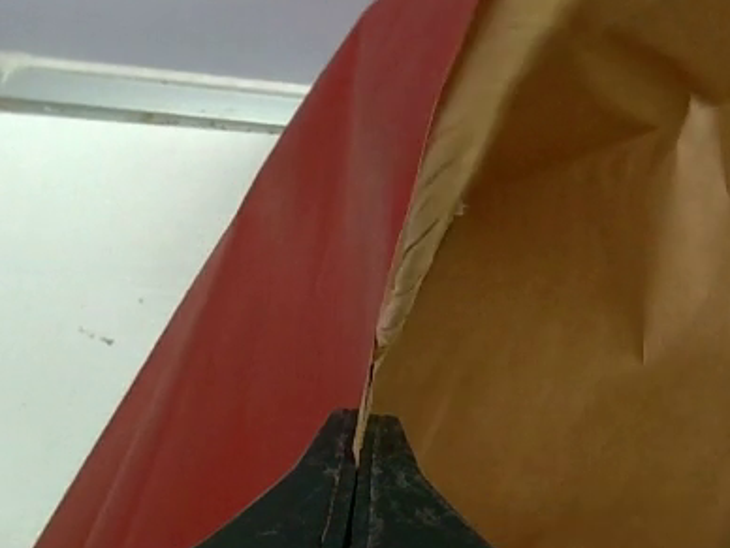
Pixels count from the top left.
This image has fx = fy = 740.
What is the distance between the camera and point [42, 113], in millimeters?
449 mm
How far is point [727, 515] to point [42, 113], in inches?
16.4 in
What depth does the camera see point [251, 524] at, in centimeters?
8.8 cm
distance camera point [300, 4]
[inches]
16.4 in
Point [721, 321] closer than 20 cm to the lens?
no
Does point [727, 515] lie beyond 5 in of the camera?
yes
